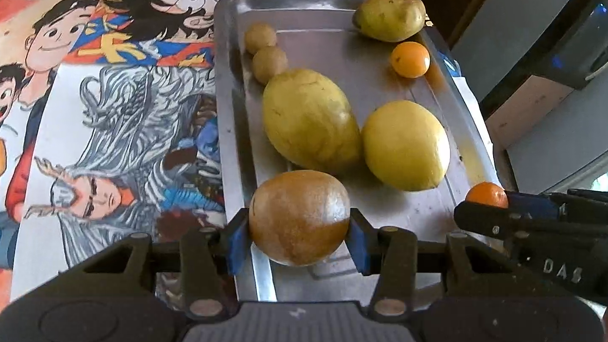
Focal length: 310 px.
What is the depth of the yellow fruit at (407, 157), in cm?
19.1
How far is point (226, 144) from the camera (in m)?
0.191
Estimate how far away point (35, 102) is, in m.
0.187
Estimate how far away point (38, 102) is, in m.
0.188
